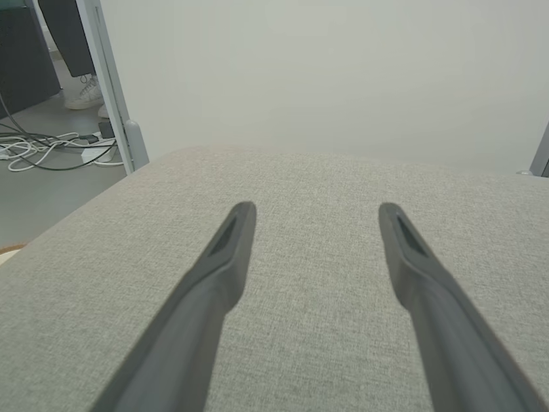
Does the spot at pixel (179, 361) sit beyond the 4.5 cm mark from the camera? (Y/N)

Y

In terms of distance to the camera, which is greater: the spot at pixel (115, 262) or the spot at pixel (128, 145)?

The spot at pixel (128, 145)

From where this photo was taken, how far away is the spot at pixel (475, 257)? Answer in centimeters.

About 23.1 cm

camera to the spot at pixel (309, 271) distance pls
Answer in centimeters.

About 23.9 cm

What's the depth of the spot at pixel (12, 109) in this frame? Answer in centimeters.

About 168.4 cm

